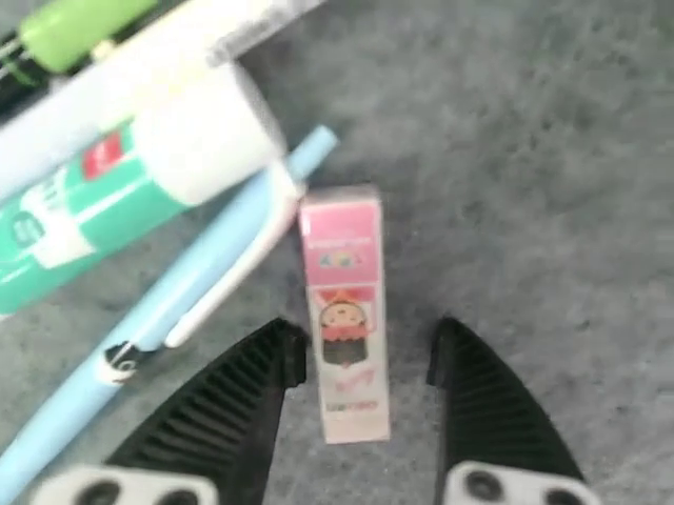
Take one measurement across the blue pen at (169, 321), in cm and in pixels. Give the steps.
Physical span ≈ 1.4 cm
Endpoints: (143, 297), (187, 337)
Span in pixels = √((187 - 143)² + (337 - 297)²) = 59 px
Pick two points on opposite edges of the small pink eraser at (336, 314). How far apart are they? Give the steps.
Physical span ≈ 1.7 cm
Endpoints: (310, 316), (385, 313)
Span in pixels = √((385 - 310)² + (316 - 313)²) = 75 px
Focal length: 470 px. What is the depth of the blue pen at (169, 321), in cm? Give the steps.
Depth = focal length · physical span / span in pixels = 470 · 1.4 / 59 = 11.2 cm
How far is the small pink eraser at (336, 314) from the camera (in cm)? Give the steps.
Depth = focal length · physical span / span in pixels = 470 · 1.7 / 75 = 10.7 cm
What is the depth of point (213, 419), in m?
0.09
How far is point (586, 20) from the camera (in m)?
0.10
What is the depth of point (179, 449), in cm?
8.5
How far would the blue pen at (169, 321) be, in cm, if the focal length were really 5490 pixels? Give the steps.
Depth = focal length · physical span / span in pixels = 5490 · 1.4 / 59 = 130.3 cm
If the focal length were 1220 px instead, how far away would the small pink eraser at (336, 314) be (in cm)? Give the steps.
Depth = focal length · physical span / span in pixels = 1220 · 1.7 / 75 = 27.7 cm
